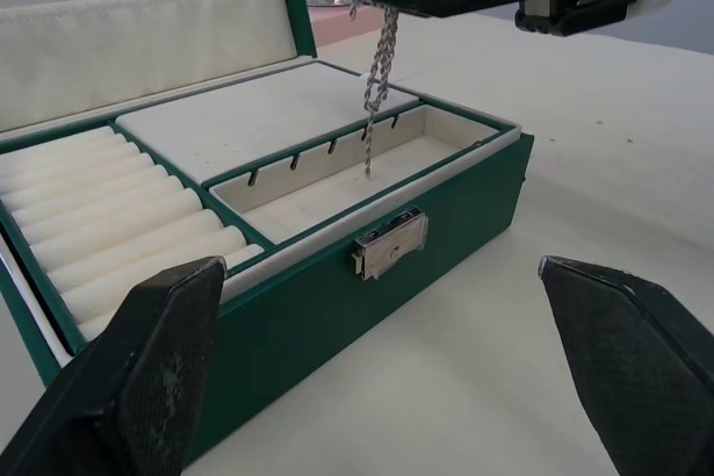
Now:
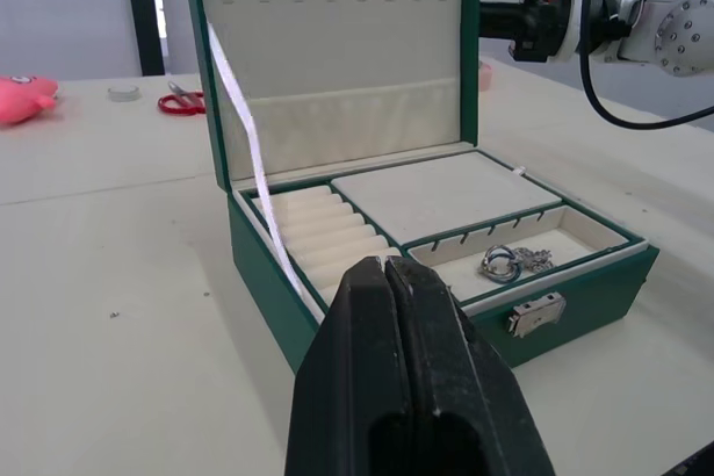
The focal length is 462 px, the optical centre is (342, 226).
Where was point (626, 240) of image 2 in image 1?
[496, 131]
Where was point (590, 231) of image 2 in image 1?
[457, 131]
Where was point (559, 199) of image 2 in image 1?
[415, 98]
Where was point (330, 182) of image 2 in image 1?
[113, 122]
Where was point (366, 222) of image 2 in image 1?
[155, 162]
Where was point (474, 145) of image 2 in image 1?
[313, 57]
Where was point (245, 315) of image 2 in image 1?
[3, 330]
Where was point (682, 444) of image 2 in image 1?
hidden
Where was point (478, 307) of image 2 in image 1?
[302, 248]
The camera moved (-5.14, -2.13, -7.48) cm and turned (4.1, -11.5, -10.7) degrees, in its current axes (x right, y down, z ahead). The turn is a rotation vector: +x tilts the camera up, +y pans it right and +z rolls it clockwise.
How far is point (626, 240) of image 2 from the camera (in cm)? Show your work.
Same point in image 1: (496, 131)
Lens distortion: small
Without the rotation = (496, 131) rotated by (-4.1, 11.5, 10.7) degrees = (619, 199)
Disparity in y = 199 - 240 = -41 px
Pixels from centre = 199 - 226 = -27 px
Depth = (focal length * move down - pixels from centre * move ahead) / disparity = (462 * (-2.13) - (-27) * (-7.48)) / (-41) = (-984.06 - 201.96) / (-41) = -1186.02 / (-41) = 28.9 cm
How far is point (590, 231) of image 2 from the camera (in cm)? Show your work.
Same point in image 1: (457, 131)
Lens distortion: small
Without the rotation = (457, 131) rotated by (-4.1, 11.5, 10.7) degrees = (574, 192)
Disparity in y = 192 - 231 = -39 px
Pixels from centre = 192 - 226 = -34 px
Depth = (focal length * move down - pixels from centre * move ahead) / disparity = (462 * (-2.13) - (-34) * (-7.48)) / (-39) = (-984.06 - 254.32) / (-39) = -1238.38 / (-39) = 31.8 cm
